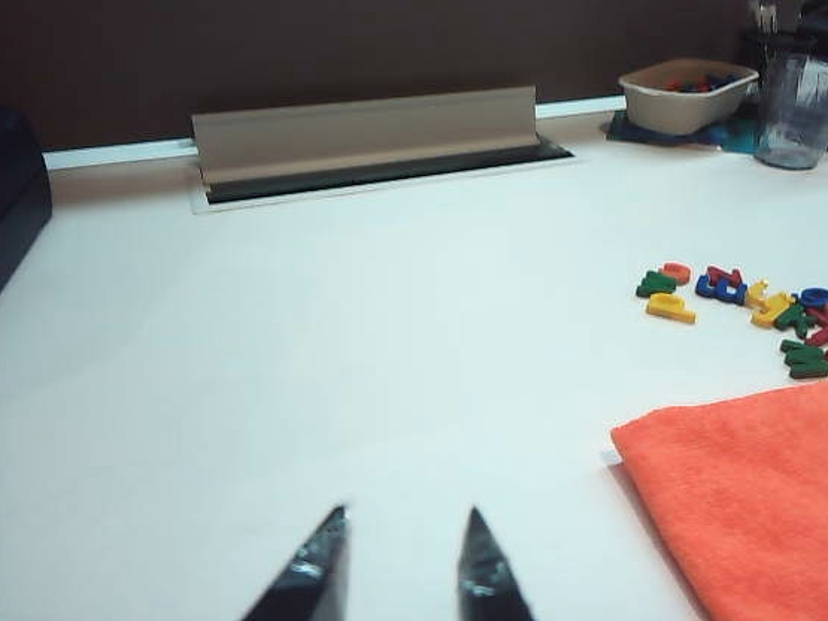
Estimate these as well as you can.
[request] Approach-axis distance from fingertips to the letter magnets @ (760,318), please. Tell me briefly.
[reply] About 30.9 centimeters.
[request] What advance is still needed to bring the fingertips level with the orange cloth @ (803,488)? Tell me briefly.
[reply] 15.2 centimeters from the fingertips.
[request] is the letter magnets @ (760,318) on the gripper's right side
True or false?
[reply] true
